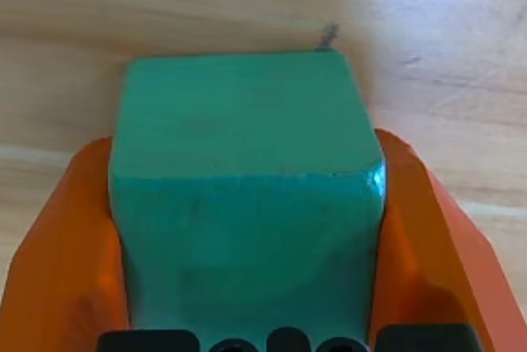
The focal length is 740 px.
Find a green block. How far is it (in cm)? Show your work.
Pixel: (246, 170)
Edge pixels: (112, 207), (384, 195)
Size in the image = √((384 − 112)² + (207 − 195)²) = 272 px
Actual size ≈ 4.0 cm
Distance from the camera = focal length × actual size ÷ size in the image = 740 × 4.0 ÷ 272 = 10.9 cm
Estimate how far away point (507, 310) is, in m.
0.094
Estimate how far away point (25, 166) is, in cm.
15.3
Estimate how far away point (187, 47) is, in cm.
13.9
